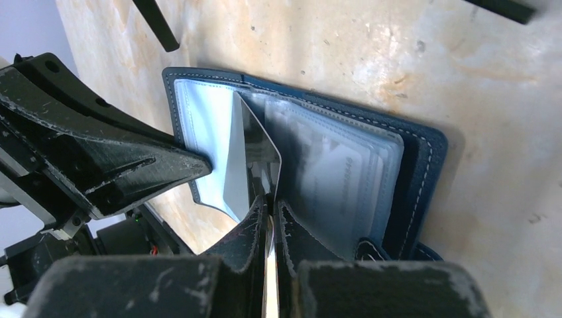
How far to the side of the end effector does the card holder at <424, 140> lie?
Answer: right 1.9 in
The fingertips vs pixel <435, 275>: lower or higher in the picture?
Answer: higher
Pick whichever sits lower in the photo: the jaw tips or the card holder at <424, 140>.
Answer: the jaw tips
